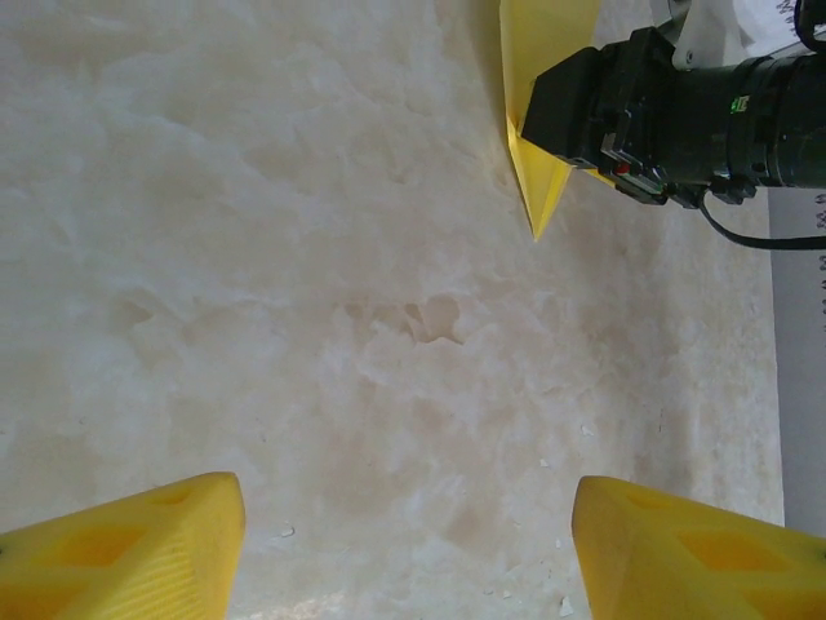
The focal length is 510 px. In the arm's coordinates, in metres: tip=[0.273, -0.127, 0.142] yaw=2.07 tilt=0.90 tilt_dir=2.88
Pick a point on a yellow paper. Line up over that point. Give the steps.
Yellow paper: at (543, 31)
Spot straight below the gripper: (184, 441)
Error right in the image ~ 0.208 m
Error up in the image ~ 0.259 m
Image right, in the arm's axes = (cos(yaw), sin(yaw)) = (cos(2.07), sin(2.07)) = (-0.479, 0.878)
Image up, in the arm's axes = (-sin(yaw), cos(yaw)) = (-0.878, -0.479)
Move = error right * image right + error up * image up = 0.208 * (-0.479, 0.878) + 0.259 * (-0.878, -0.479) = (-0.327, 0.059) m
New position = tip + move = (0.273, -0.127) + (-0.327, 0.059) = (-0.054, -0.068) m
Length of the move = sqrt((-0.327)**2 + 0.059**2) = 0.332 m
Already lined up (within 0.02 m)? 0.332 >= 0.02, so no
